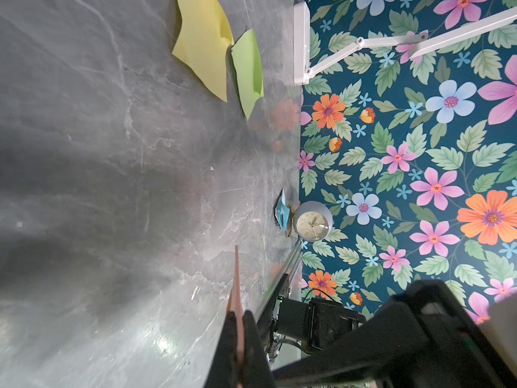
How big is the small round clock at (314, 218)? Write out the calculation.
Physical span ≈ 8.6 cm
Edges: (299, 234), (326, 207)
Span in the image = sqrt((326 - 299)^2 + (234 - 207)^2) = 38 px
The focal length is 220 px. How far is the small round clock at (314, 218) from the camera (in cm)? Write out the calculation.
Distance from the camera = focal length * physical span / span in the image = 220 * 8.6 / 38 = 49.8 cm
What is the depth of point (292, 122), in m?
0.513
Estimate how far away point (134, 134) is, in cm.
13.7
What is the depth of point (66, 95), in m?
0.104
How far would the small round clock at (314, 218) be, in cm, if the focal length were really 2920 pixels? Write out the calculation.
Distance from the camera = focal length * physical span / span in the image = 2920 * 8.6 / 38 = 660.8 cm
